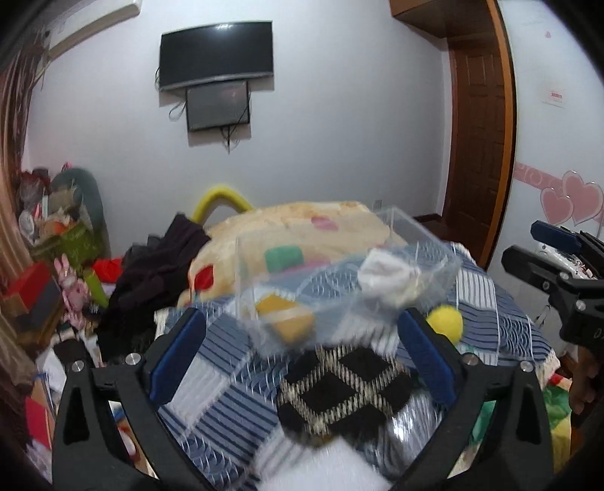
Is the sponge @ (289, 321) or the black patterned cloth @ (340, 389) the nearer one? The black patterned cloth
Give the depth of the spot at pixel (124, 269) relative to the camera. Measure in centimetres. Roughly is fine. 69 cm
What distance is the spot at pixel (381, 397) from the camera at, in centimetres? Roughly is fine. 15 cm
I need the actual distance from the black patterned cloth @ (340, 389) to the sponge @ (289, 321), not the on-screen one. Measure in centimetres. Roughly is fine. 8 cm
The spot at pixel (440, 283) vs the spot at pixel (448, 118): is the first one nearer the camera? Yes
